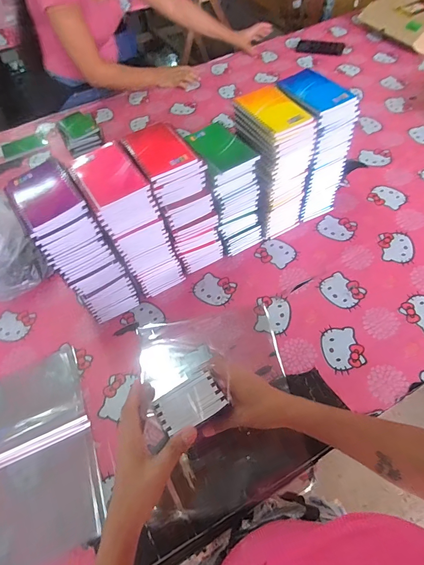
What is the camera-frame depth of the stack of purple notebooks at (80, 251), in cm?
60.7
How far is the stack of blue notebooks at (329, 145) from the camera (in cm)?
72.8
